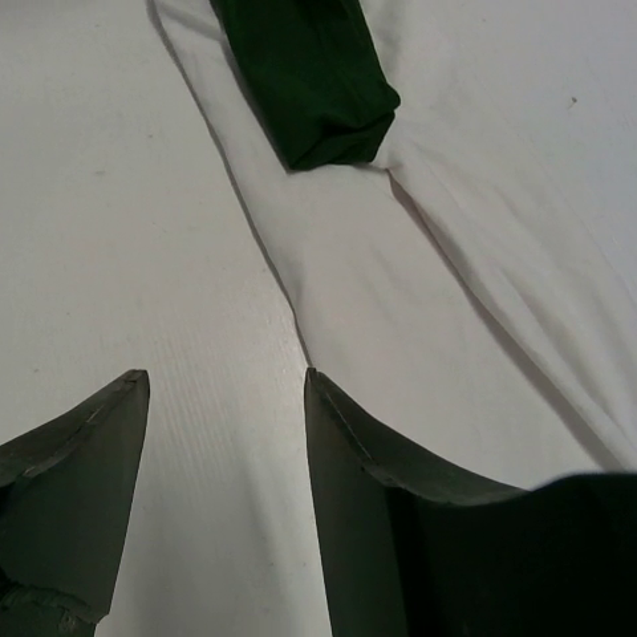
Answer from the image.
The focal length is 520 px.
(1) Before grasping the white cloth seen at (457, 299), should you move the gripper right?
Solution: Yes.
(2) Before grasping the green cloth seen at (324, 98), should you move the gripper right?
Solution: Yes.
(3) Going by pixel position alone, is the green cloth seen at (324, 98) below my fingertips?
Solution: No.
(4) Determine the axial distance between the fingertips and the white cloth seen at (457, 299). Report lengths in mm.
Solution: 133 millimetres.
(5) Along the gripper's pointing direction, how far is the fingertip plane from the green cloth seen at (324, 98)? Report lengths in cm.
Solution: 23.9 centimetres.
